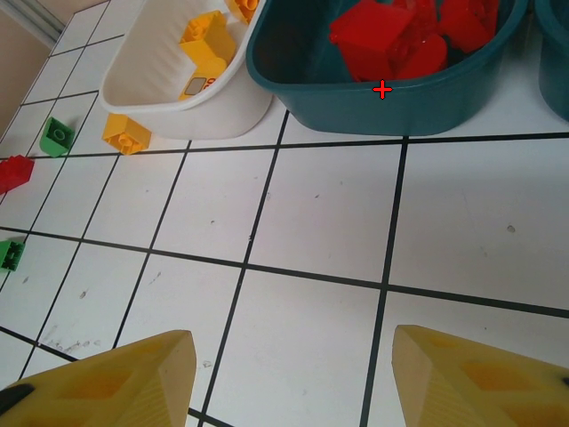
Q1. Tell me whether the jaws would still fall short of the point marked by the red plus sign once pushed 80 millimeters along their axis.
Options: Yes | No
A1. Yes

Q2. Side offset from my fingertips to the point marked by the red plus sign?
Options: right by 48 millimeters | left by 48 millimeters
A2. right by 48 millimeters

